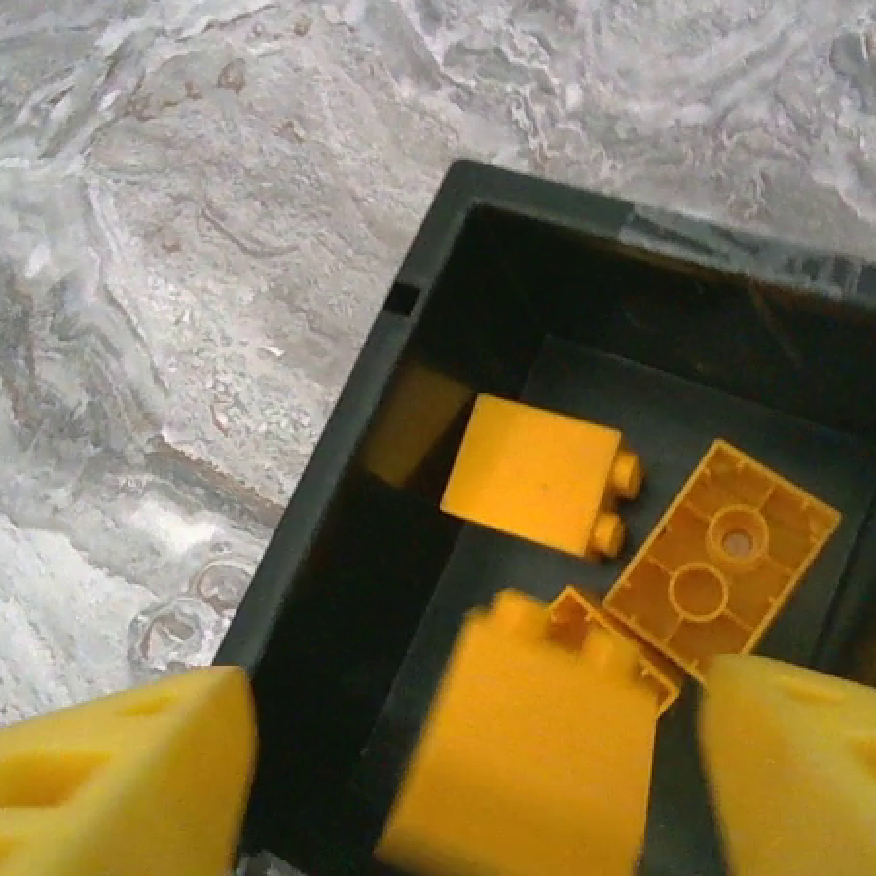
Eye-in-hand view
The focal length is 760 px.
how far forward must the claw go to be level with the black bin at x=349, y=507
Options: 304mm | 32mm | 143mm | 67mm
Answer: 67mm
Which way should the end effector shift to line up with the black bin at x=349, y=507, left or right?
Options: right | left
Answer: left
